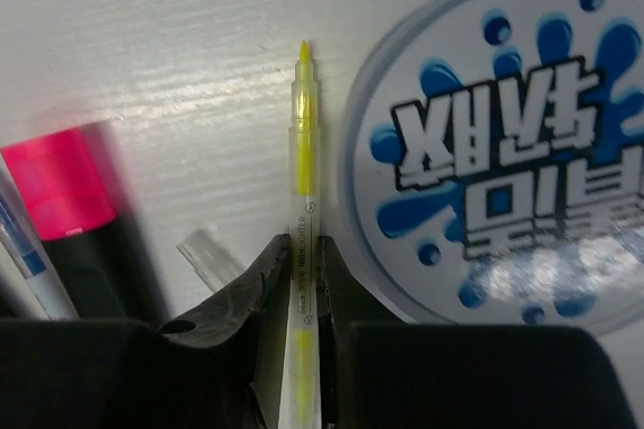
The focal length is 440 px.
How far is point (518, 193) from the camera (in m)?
0.07
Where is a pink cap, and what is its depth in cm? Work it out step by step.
Position in the image: (53, 169)
Edge pixels: (39, 137), (79, 233)
Size in pixels = √((79 - 39)² + (233 - 137)²) = 104 px
Real size ≈ 3.2 cm
Distance = focal length × real size / size in pixels = 440 × 3.2 / 104 = 13.5 cm
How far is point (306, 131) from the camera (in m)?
0.14
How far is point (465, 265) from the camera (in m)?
0.07
